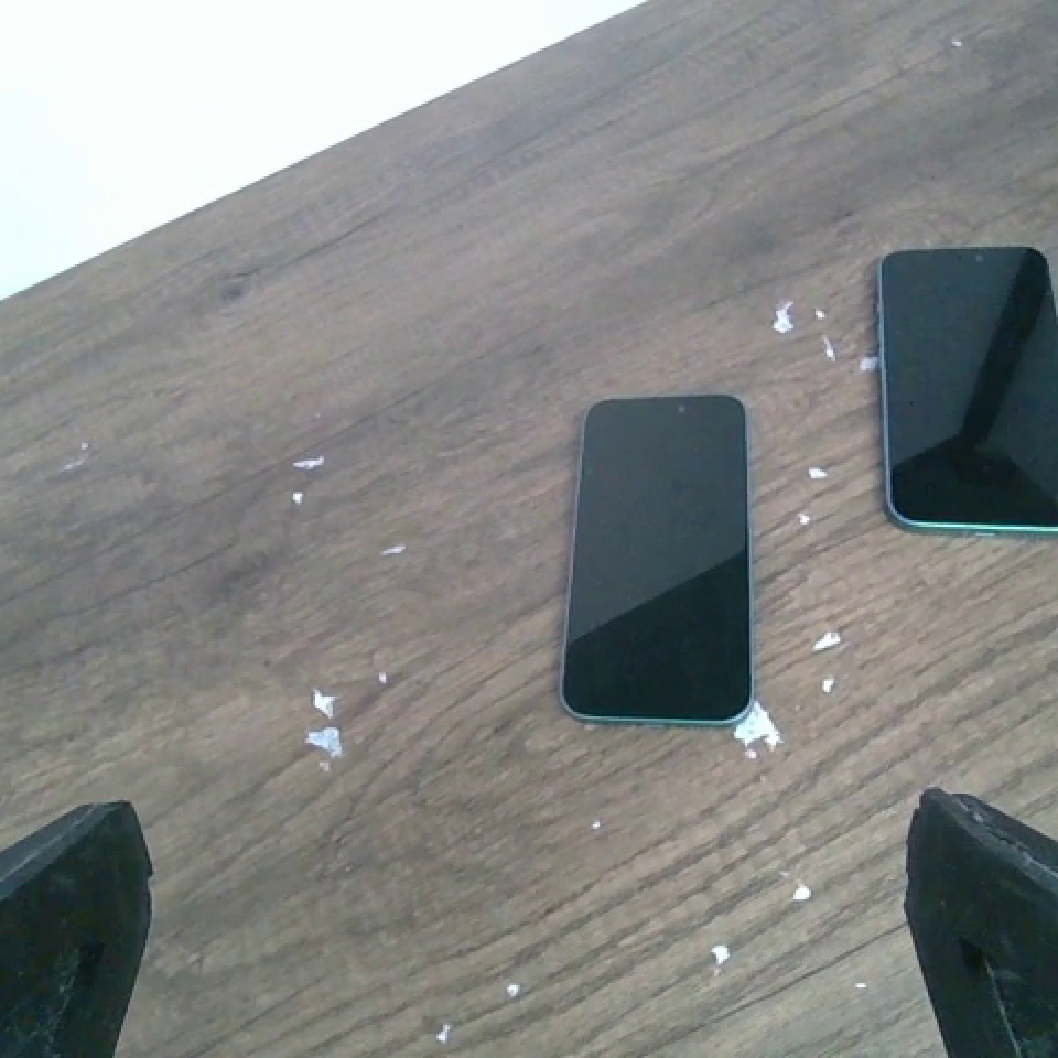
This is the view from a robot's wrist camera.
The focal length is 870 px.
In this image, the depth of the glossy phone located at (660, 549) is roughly 34.5 centimetres.
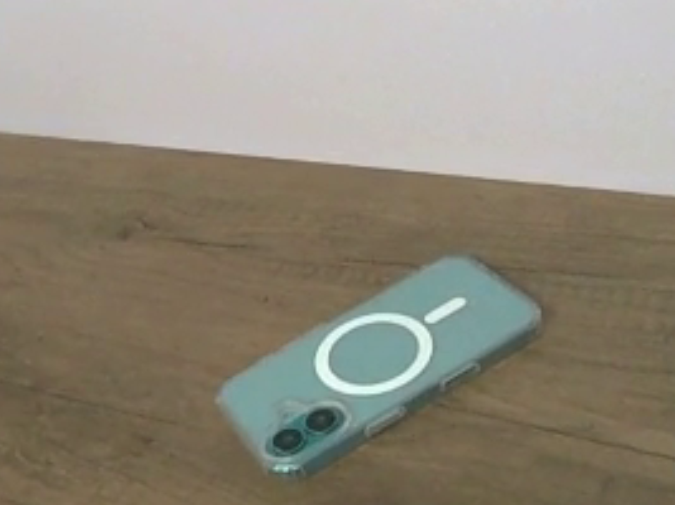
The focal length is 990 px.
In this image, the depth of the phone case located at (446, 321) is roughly 47.4 centimetres.
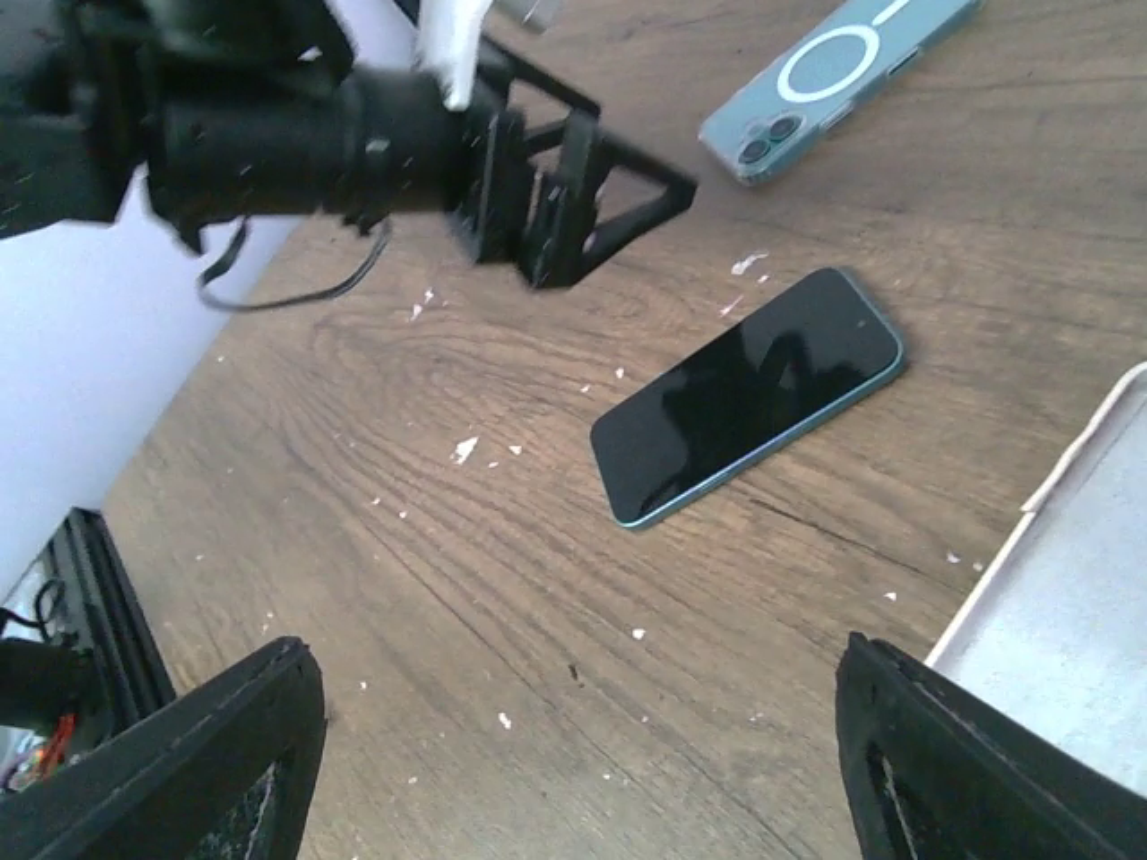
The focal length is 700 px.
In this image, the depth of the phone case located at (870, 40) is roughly 38.0 centimetres.
